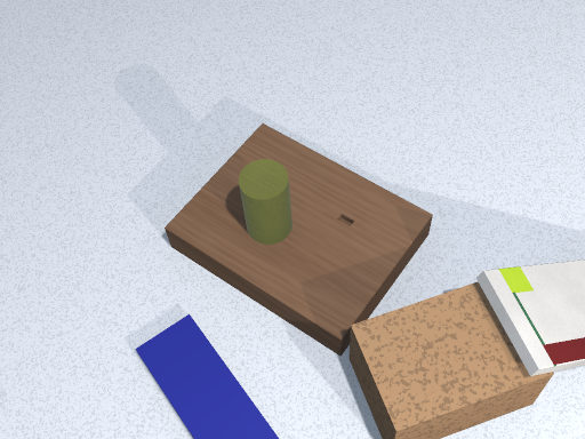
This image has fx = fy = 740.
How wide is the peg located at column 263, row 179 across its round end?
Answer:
2.5 cm
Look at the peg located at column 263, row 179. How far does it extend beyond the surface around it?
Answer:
4.3 cm
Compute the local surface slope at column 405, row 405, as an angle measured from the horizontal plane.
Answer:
0°
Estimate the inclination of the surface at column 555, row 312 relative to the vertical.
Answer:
65°
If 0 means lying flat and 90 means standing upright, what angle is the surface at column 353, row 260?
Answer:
0°
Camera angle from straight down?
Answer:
33°
